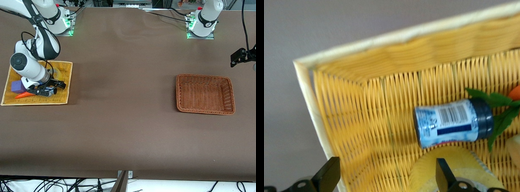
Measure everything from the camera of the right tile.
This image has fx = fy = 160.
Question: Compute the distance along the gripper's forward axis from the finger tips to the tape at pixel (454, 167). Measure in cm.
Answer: approximately 0.9 centimetres

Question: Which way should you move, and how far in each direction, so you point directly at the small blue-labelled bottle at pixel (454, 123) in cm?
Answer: 6.5 centimetres to the right, then 3.9 centimetres up

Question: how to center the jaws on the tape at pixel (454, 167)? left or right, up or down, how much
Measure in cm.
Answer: 6.9 centimetres to the right, then 1.1 centimetres down

